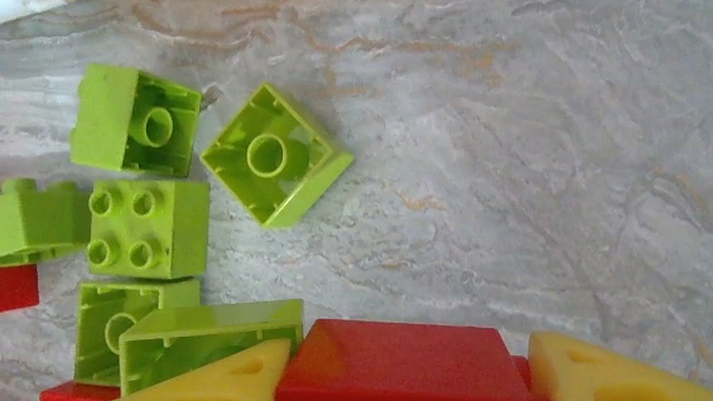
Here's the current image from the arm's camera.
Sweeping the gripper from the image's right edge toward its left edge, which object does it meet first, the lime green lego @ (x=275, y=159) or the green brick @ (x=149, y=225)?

The lime green lego

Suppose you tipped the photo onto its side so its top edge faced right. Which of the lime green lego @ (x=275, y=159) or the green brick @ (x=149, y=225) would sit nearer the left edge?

The green brick

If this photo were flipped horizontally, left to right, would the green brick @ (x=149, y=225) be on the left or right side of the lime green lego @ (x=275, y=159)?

Right

